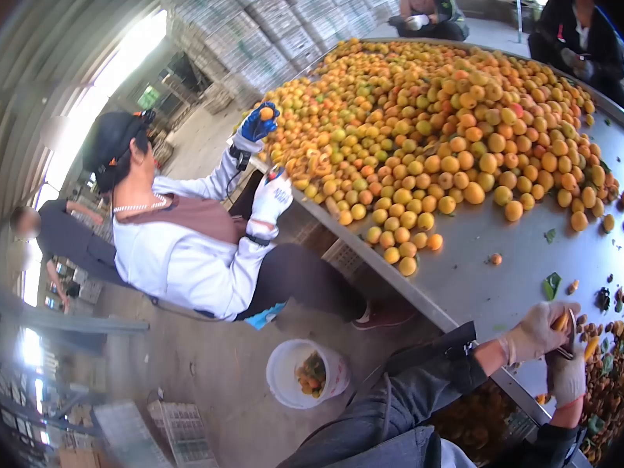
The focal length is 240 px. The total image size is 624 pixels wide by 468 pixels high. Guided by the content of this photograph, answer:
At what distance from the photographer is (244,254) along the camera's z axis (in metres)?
0.578

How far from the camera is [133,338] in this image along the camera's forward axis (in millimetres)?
1659

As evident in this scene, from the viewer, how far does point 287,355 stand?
802mm

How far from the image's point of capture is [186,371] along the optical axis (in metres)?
1.297

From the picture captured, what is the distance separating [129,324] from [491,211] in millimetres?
2677

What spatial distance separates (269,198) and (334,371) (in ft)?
1.876

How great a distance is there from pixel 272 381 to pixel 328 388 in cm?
22.5

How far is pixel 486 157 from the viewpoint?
44.3 centimetres

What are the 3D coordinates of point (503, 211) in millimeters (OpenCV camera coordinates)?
(436, -53, 417)

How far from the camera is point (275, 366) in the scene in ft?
2.542

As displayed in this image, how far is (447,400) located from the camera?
251 mm

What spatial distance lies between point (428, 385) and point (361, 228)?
415 millimetres

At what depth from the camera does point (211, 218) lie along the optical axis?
2.128 feet

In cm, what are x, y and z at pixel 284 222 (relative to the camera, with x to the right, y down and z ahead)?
(-13.6, -5.6, 117.0)

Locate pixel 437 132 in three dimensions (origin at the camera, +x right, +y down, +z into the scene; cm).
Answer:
(35.5, -28.8, 56.7)

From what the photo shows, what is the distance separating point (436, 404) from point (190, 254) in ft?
1.850

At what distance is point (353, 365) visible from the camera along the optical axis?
0.919 metres
